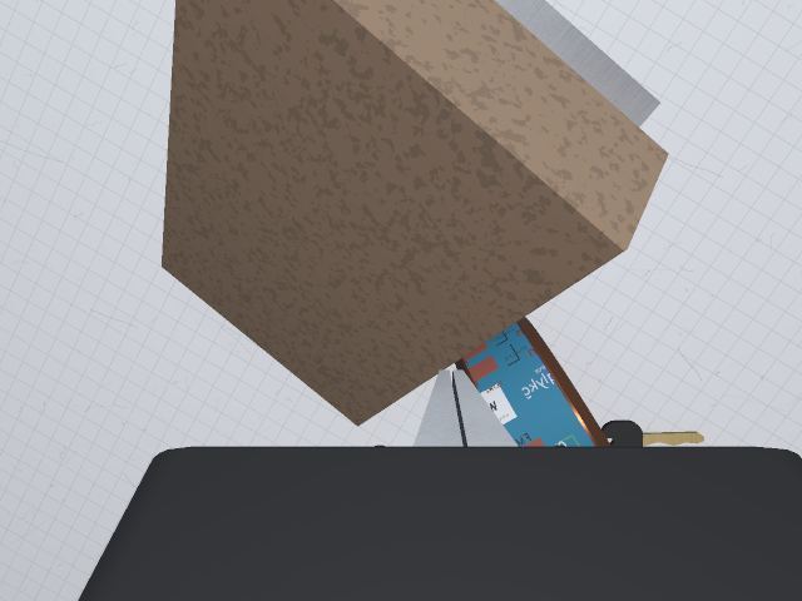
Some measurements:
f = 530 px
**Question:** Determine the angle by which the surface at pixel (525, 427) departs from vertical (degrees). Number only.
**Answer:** 70

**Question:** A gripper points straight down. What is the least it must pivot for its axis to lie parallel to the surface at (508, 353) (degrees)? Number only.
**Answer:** 31

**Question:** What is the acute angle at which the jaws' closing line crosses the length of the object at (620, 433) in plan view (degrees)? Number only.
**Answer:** 3

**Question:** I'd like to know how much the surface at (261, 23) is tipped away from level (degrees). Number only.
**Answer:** 46

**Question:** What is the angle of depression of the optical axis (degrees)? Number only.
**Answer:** 80

